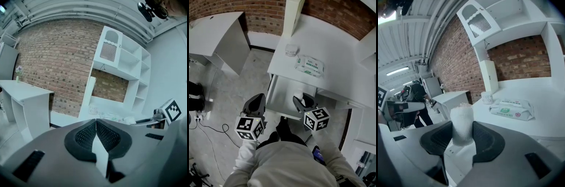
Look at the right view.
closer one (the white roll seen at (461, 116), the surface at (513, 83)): white roll seen at (461, 116)
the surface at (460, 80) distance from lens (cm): 122.5
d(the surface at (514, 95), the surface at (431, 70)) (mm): 3435
